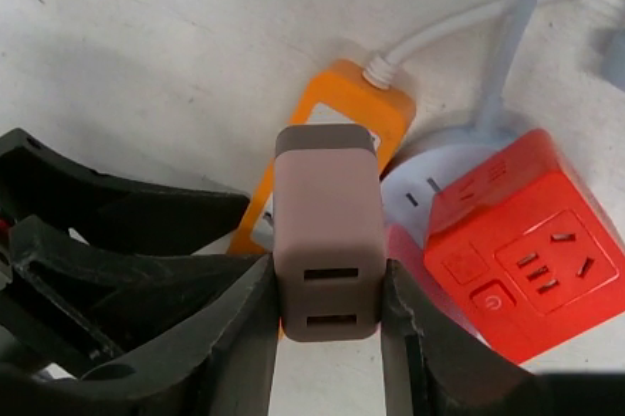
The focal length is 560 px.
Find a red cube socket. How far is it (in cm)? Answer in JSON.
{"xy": [523, 249], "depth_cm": 19.4}
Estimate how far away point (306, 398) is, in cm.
36.3
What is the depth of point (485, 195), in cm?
20.5
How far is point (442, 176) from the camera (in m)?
0.252
